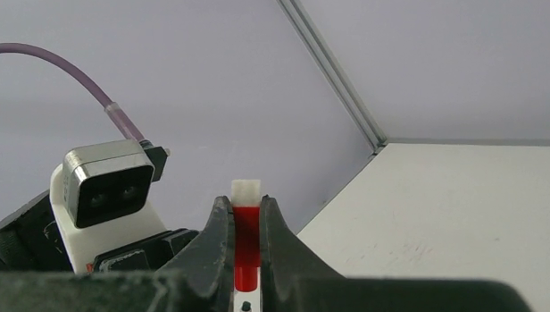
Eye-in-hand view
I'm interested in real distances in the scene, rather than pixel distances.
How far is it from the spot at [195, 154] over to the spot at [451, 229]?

45.7 cm

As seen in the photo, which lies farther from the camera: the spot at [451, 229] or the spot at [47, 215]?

the spot at [451, 229]

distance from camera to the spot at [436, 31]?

59.5 cm

